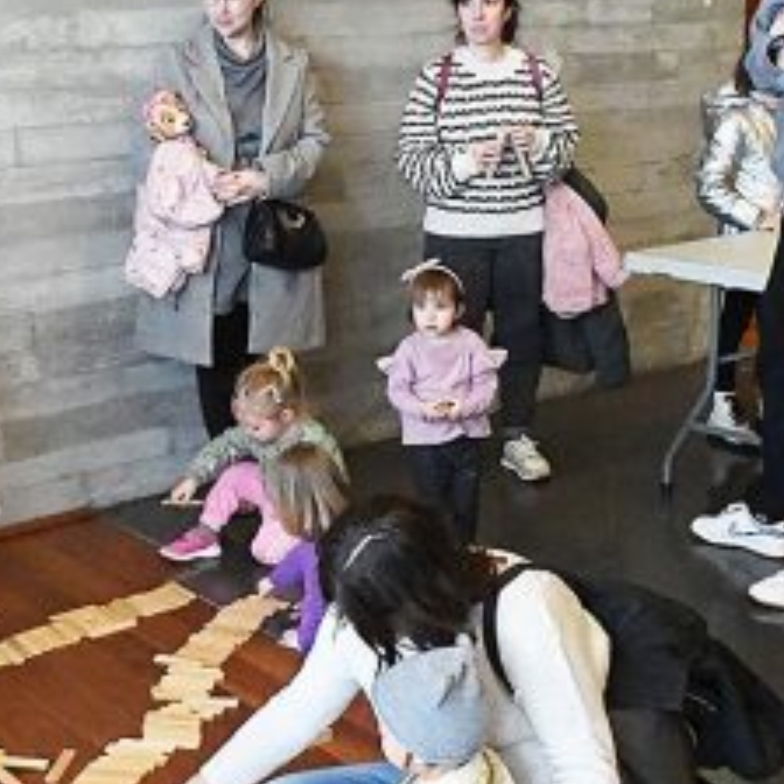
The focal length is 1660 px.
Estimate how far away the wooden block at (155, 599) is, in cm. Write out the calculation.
Endpoints: (131, 615), (194, 592)
Actual size: about 16.3 cm
Apparent size = sqrt((194 - 131)^2 + (615 - 592)^2) = 67 px
Depth = focal length * actual size / apparent size = 1660 * 16.3 / 67 = 403.9 cm
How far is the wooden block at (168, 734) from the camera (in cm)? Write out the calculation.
Endpoints: (140, 729), (202, 735)
Actual size: about 12.5 cm
Apparent size = sqrt((202 - 140)^2 + (735 - 729)^2) = 62 px
Depth = focal length * actual size / apparent size = 1660 * 12.5 / 62 = 334.7 cm
